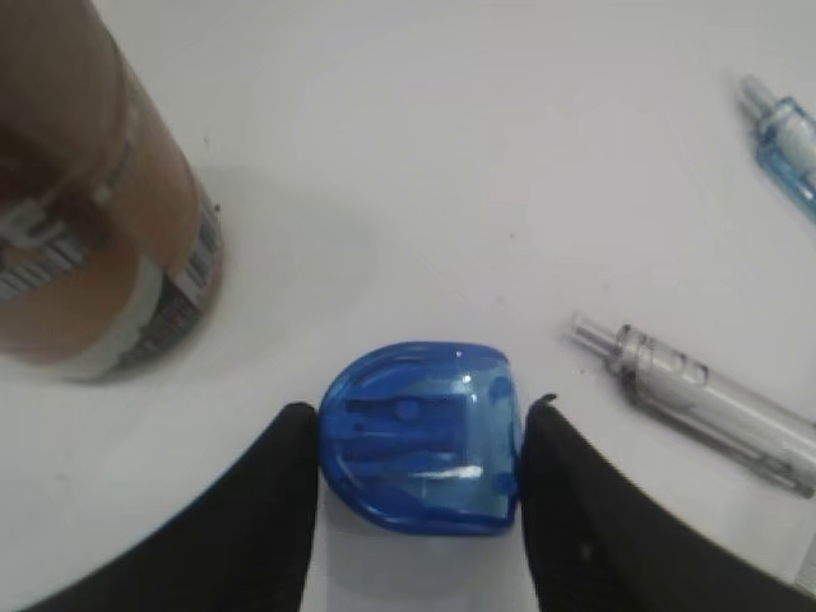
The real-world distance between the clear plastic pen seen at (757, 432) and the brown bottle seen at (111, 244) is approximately one hundred thirty-two millimetres.
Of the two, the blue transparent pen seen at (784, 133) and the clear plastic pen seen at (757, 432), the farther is the blue transparent pen.
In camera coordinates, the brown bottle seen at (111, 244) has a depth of one hundred ten millimetres.
